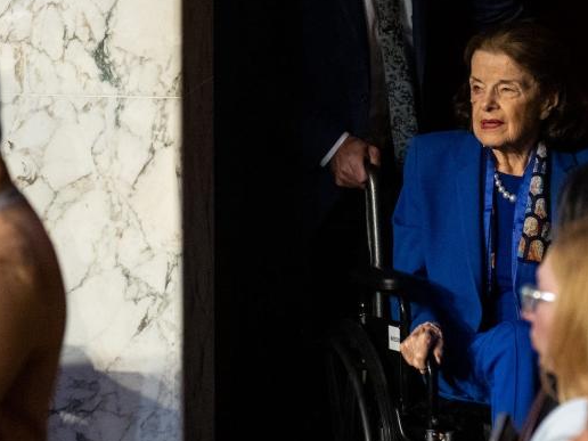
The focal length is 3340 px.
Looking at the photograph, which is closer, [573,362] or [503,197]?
[573,362]

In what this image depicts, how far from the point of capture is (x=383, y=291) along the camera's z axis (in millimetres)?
7683

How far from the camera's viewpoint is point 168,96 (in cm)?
780

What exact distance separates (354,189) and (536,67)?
0.98 metres

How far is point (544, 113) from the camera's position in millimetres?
8142

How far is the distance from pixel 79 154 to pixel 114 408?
0.61m

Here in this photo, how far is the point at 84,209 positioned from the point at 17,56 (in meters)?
0.40

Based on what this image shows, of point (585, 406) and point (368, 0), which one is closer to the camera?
point (585, 406)

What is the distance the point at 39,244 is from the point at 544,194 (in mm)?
3902

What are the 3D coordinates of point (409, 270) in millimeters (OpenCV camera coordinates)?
(285, 124, 8246)

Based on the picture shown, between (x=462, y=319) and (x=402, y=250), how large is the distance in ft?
1.15

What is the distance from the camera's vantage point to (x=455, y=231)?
8.07 metres

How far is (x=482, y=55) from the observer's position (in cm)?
821

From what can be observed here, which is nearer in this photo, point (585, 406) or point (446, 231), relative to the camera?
point (585, 406)

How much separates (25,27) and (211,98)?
500 mm

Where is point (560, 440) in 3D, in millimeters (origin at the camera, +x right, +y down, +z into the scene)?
(342, 283, 4311)

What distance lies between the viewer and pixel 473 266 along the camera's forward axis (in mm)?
7963

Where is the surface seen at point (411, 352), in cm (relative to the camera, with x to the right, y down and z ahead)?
(27, 30, 767)

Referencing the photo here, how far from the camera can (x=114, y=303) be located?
25.8ft

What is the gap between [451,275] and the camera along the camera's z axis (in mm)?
8029

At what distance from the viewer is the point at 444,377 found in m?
8.00
